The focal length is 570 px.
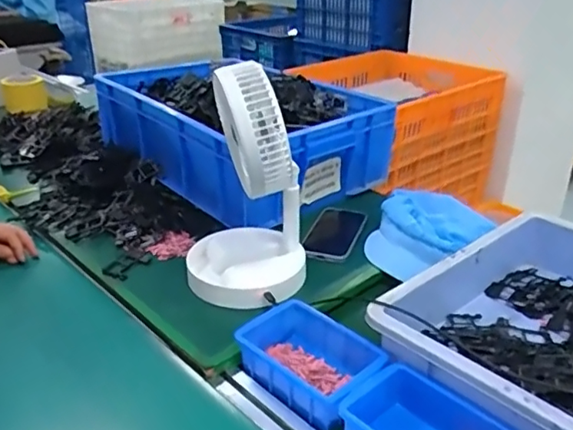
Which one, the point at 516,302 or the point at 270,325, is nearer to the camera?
the point at 270,325

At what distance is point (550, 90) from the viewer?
181.1 cm

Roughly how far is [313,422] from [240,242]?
313mm

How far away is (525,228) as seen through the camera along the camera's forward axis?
2.559 feet

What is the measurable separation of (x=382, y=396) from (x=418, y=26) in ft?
4.313

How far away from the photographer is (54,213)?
94.8 cm

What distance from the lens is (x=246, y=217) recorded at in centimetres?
83.8

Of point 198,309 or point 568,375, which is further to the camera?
point 198,309

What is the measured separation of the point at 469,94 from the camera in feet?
4.750

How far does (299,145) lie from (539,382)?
1.471ft

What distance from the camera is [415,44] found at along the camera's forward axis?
166.3 centimetres

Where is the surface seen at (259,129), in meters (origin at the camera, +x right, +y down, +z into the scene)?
(-0.029, -0.092, 0.617)

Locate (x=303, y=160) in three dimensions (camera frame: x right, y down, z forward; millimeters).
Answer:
(25, -81, 858)

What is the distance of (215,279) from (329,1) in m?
1.308

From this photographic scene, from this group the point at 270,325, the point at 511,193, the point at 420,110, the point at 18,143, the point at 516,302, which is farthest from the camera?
the point at 511,193

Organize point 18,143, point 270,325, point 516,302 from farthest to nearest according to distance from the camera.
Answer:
1. point 18,143
2. point 516,302
3. point 270,325

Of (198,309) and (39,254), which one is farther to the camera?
(39,254)

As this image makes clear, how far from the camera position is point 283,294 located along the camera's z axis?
2.403ft

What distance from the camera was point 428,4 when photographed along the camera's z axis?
1.616m

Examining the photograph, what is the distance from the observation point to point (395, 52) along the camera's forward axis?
5.562ft

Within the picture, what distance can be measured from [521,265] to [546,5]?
1196 millimetres

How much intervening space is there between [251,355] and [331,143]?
380 millimetres

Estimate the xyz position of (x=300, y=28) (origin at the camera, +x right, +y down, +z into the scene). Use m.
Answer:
(0.049, -0.647, 1.990)
